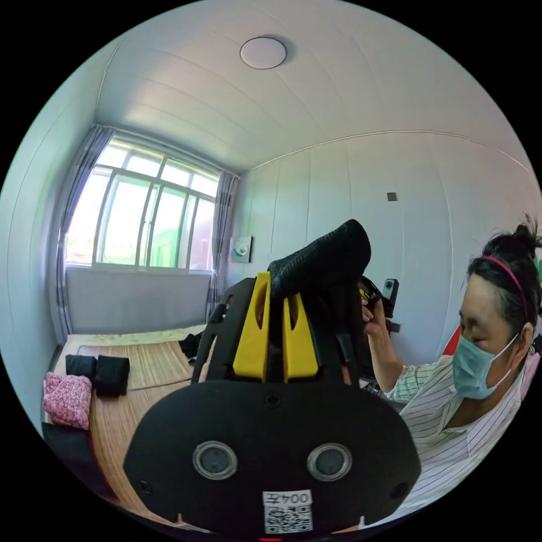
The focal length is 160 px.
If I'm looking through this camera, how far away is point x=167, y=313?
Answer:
2.42 m from the camera.
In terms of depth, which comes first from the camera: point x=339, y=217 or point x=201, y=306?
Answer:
Looks like point x=339, y=217.
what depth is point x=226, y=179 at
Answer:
It's roughly 2.97 m from the lens.
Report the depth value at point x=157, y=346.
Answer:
The depth is 1.23 m.
